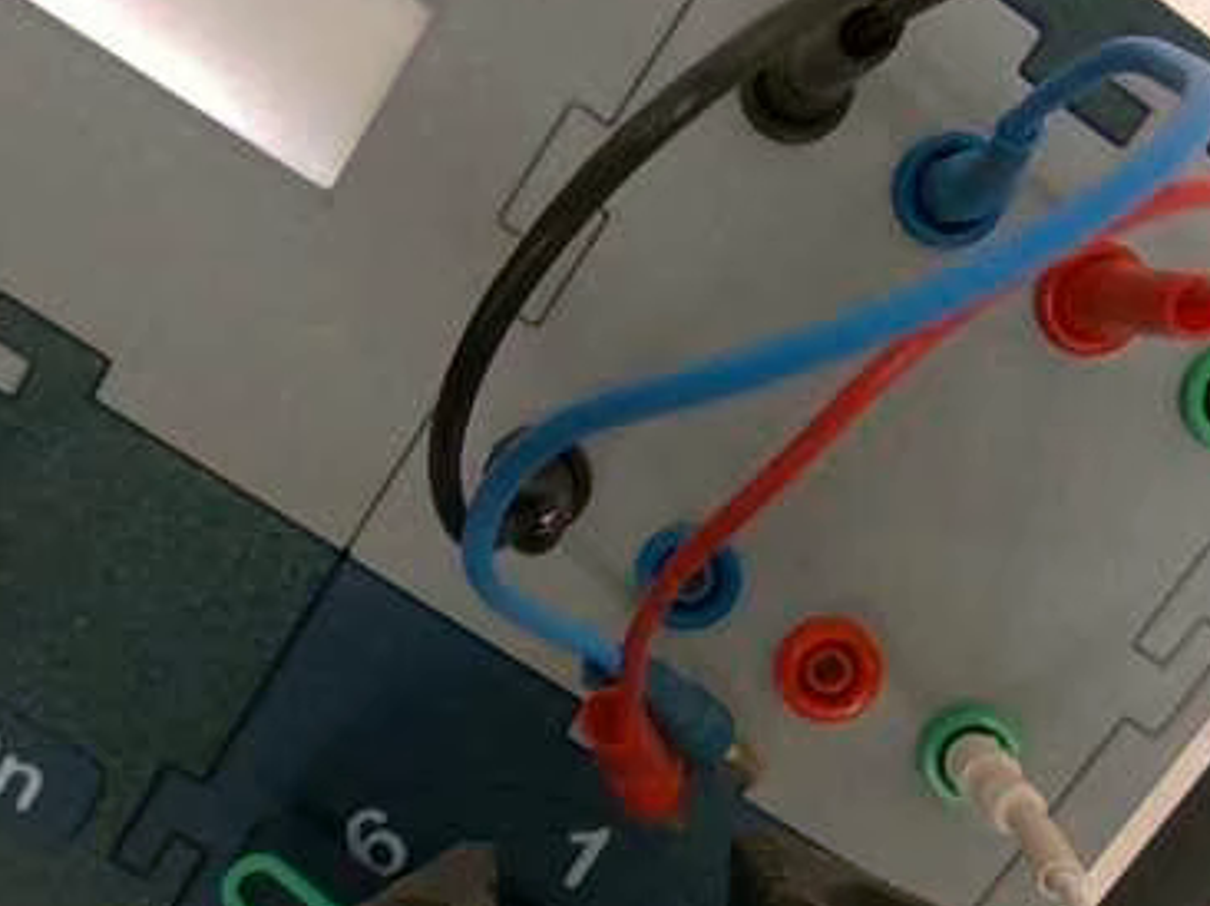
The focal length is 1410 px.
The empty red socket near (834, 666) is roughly 1.5cm across.
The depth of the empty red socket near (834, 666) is 18.4cm.
